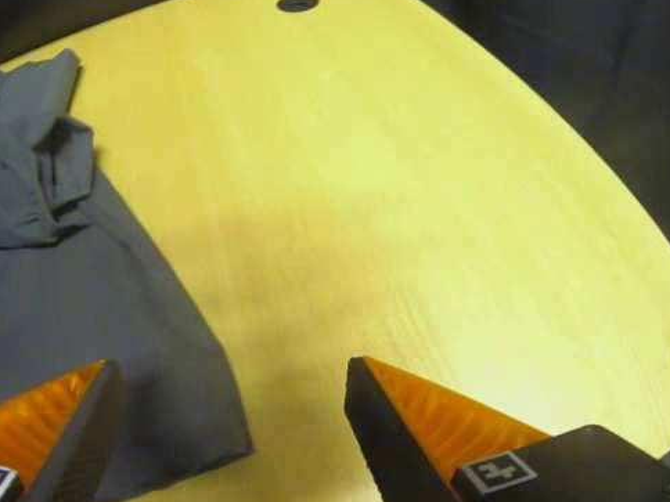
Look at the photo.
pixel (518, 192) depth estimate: 12.5 inches
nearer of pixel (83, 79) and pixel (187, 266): Pixel (187, 266)
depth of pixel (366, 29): 17.7 inches
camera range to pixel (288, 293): 11.5 inches
